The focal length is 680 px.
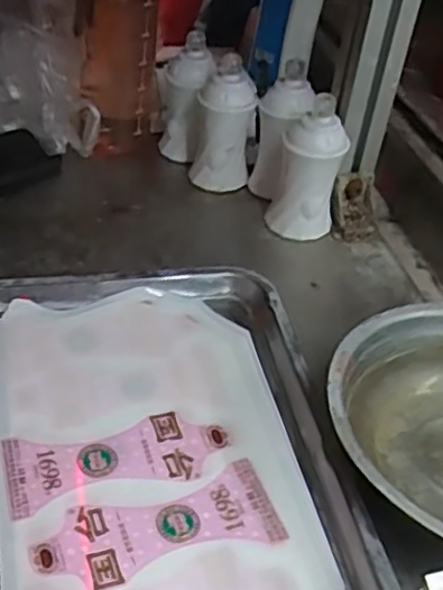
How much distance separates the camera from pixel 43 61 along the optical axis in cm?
67.2

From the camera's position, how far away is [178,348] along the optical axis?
20.28 inches

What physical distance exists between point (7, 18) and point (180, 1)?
9.70 inches

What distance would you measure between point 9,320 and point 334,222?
0.316 metres

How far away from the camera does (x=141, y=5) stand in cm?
65.1

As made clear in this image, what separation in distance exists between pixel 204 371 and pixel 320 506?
130 mm

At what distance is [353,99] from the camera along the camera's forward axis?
0.619 m

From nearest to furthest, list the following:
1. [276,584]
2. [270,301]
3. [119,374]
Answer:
[276,584]
[119,374]
[270,301]

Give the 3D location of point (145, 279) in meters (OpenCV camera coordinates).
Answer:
(-0.063, -0.012, 0.553)

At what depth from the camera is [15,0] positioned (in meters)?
0.730

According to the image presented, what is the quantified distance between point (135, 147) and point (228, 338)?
305 millimetres

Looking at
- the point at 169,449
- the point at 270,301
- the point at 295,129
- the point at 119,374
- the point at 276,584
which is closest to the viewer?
the point at 276,584

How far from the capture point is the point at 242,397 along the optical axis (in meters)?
0.485

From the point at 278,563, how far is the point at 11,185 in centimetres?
45.8

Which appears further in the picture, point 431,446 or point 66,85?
point 66,85

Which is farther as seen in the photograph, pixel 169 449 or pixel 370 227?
pixel 370 227

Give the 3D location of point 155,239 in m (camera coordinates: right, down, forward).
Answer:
(-0.062, -0.050, 0.629)

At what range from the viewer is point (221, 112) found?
66.1 centimetres

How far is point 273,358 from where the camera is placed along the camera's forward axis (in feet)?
1.739

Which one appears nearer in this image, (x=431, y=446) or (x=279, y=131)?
(x=431, y=446)

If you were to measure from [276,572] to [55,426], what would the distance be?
0.572 feet

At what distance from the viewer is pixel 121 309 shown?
0.539 m

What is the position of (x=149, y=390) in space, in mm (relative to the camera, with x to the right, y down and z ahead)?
(-52, 70, 483)
